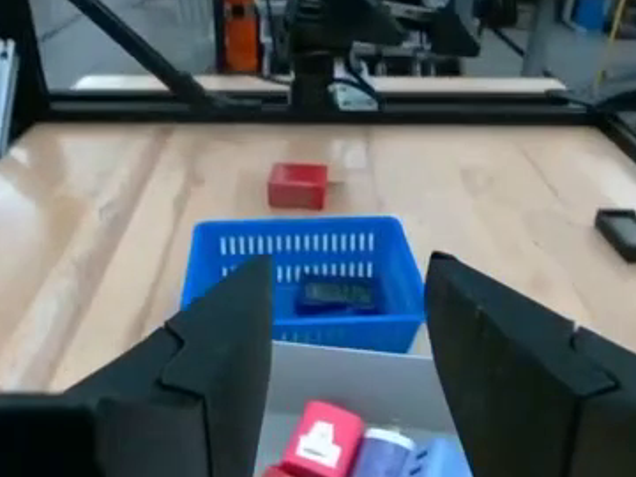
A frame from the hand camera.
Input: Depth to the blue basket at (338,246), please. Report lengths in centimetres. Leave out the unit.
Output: 42.6
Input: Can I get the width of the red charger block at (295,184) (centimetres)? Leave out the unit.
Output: 5.4
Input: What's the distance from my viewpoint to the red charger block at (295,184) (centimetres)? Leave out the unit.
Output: 52.7
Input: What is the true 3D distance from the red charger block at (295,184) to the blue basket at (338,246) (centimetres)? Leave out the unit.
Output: 11.5
